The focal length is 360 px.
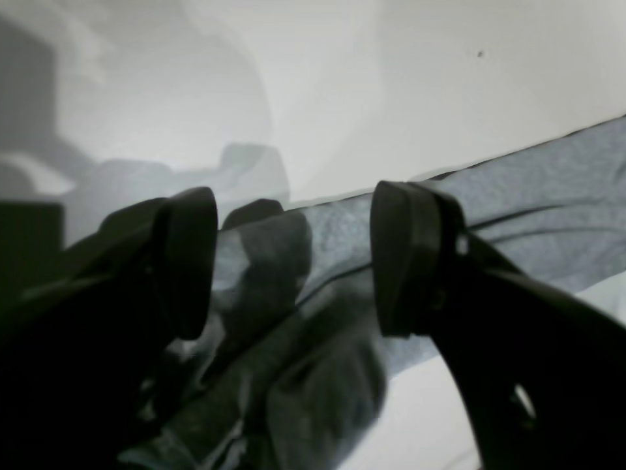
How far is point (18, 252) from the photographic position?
5.08 inches

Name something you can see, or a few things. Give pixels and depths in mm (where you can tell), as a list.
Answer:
- tabletop [400,79]: 209 mm
- shirt [562,176]

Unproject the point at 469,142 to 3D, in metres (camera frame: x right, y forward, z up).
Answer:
(0.102, 0.236, 0.060)

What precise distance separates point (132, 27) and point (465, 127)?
0.642ft

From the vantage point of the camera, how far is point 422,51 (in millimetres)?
217

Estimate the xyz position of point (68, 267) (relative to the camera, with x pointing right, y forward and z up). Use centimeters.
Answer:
(-9.7, 13.6, -1.3)

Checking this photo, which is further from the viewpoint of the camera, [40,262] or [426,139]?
[426,139]

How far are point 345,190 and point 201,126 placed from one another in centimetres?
8.0

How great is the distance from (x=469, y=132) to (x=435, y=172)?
1.56 inches

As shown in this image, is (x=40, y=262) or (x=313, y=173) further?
(x=313, y=173)

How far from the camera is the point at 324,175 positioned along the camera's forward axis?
7.35 inches

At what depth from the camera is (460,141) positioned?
9.15 inches

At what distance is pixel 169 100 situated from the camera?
0.151 m

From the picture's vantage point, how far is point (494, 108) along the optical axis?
24.6 cm

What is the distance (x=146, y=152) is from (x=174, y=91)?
0.030 metres

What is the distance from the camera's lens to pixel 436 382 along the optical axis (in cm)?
23.5

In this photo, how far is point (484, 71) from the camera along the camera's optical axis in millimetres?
241
